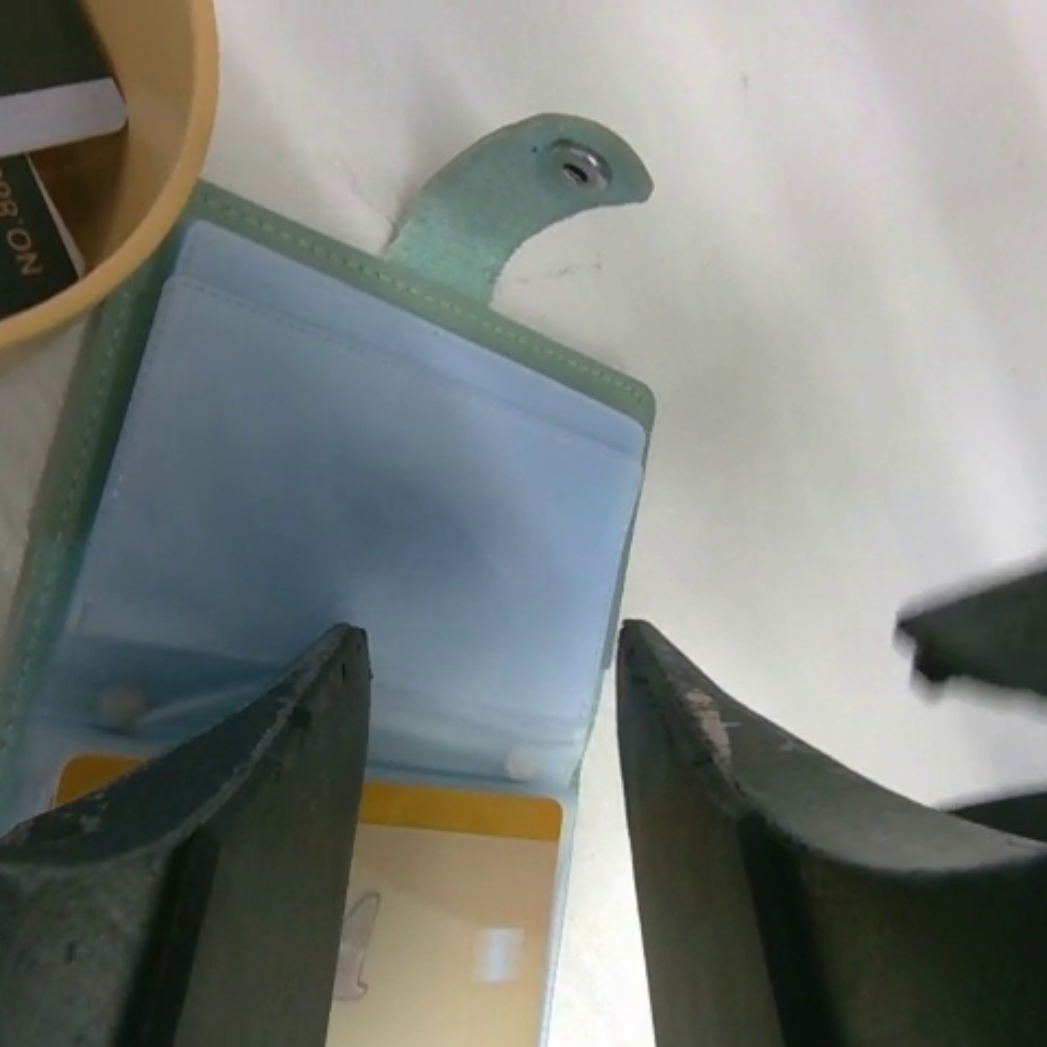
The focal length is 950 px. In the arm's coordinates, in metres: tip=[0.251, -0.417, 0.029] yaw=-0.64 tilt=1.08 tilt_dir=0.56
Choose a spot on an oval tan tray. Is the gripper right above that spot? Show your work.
Oval tan tray: pixel (123, 175)
Going straight down, the gripper lands at: (489, 644)
Gap right in the image ≈ -0.057 m
Gap up in the image ≈ 0.062 m
Image right, in the arm's axes = (cos(yaw), sin(yaw)) = (cos(-0.64), sin(-0.64)) = (0.802, -0.597)
Image up, in the arm's axes = (-sin(yaw), cos(yaw)) = (0.597, 0.802)
Move = gap right × image right + gap up × image up = -0.057 × (0.802, -0.597) + 0.062 × (0.597, 0.802) = (-0.009, 0.084) m
Target = tip + move = (0.251, -0.417) + (-0.009, 0.084) = (0.242, -0.333) m
Distance to move = √((-0.009)² + 0.084²) = 0.084 m
Lined up (within 0.02 m)? 0.084 ≥ 0.02, so no
